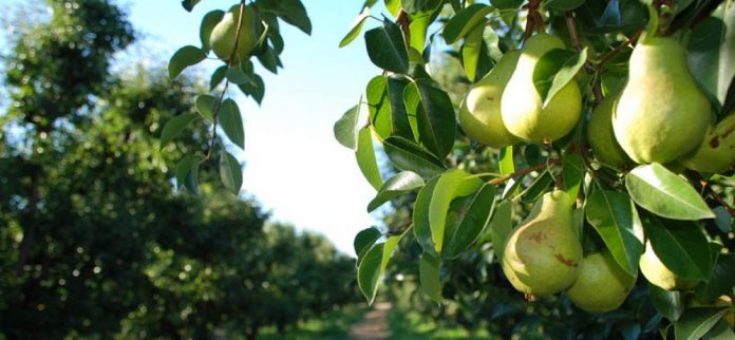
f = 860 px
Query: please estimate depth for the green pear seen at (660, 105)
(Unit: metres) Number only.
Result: 0.594
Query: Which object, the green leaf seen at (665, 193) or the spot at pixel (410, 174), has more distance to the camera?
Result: spot at pixel (410, 174)
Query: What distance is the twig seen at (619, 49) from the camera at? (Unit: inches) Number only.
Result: 25.7
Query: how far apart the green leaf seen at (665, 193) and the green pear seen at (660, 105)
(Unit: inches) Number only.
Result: 2.4
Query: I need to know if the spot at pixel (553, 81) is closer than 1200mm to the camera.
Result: Yes
